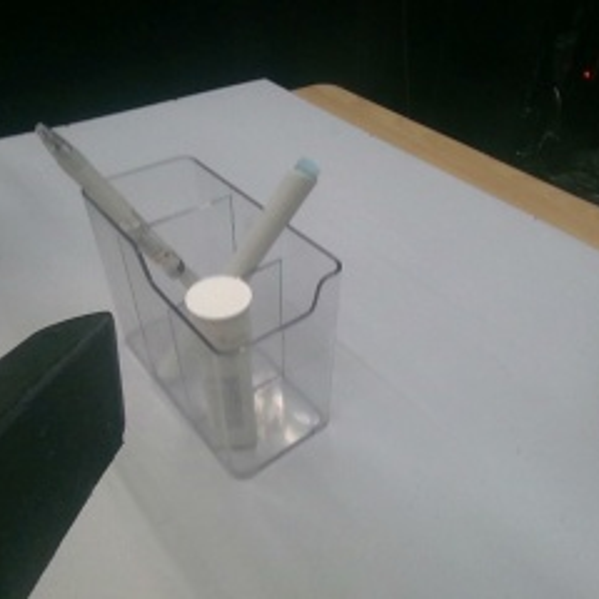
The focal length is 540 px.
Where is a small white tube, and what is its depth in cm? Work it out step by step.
Pixel: (220, 293)
Edges: (217, 278), (224, 443)
Apparent span = sqrt((224 - 217)^2 + (443 - 278)^2) = 165 px
Real span ≈ 7.3 cm
Distance from the camera = focal length * real span / apparent span = 540 * 7.3 / 165 = 23.9 cm
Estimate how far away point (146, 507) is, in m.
0.24
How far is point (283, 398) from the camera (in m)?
0.24
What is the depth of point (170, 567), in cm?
22.5
